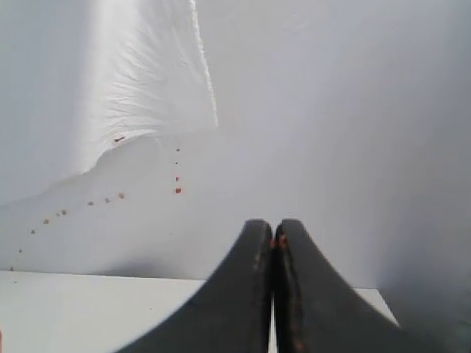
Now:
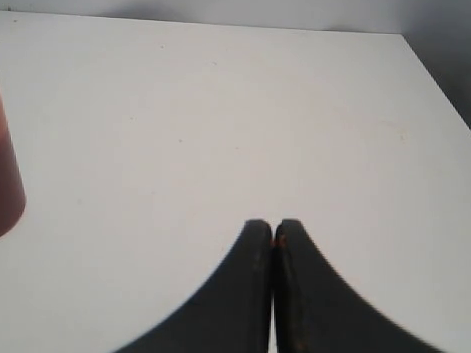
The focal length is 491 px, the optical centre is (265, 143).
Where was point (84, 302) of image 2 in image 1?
out of view
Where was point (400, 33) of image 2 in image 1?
[376, 288]
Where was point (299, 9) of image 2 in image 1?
hidden
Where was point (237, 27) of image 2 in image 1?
hidden
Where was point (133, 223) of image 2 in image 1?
out of view
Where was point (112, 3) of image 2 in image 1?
[109, 262]
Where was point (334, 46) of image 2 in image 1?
hidden
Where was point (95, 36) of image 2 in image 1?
[89, 297]
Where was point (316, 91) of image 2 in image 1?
out of view
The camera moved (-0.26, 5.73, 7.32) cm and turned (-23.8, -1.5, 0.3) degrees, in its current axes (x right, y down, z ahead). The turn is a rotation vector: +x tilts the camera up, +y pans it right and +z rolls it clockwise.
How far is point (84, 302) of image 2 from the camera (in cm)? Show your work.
In image 1: out of view, so can't triangulate
Depth ≈ 31.0 cm
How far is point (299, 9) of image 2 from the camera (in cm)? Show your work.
In image 1: hidden, so can't triangulate
Depth ≈ 71.6 cm
